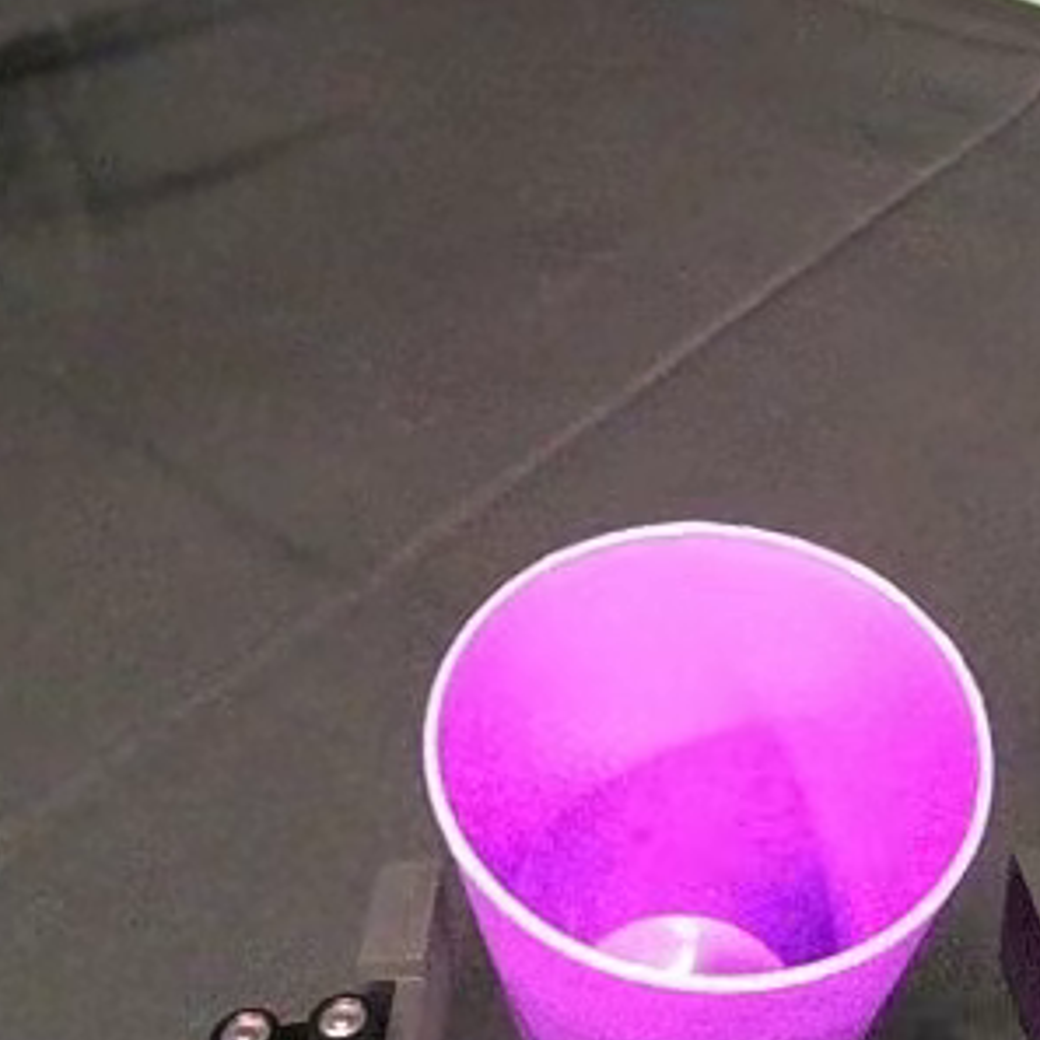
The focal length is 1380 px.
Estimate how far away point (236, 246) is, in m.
0.371
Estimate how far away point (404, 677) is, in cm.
26.4
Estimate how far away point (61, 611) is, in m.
0.274
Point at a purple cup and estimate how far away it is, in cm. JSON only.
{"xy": [709, 747], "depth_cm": 20.1}
